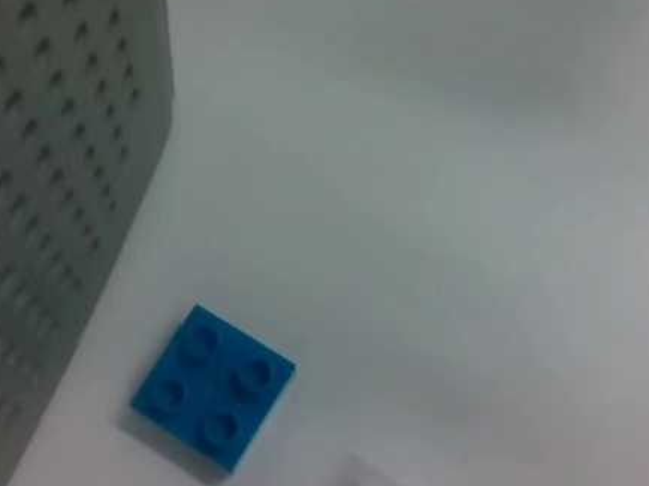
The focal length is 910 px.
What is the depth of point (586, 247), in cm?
25.4
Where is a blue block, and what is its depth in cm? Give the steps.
Location: (213, 389)
Edge pixels: (179, 440), (246, 334)
Apparent size = sqrt((246 - 179)^2 + (440 - 334)^2) = 125 px
Actual size ≈ 3.1 cm
Distance = focal length * actual size / apparent size = 910 * 3.1 / 125 = 22.6 cm
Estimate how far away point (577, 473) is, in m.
0.234
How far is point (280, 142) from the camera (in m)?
0.263
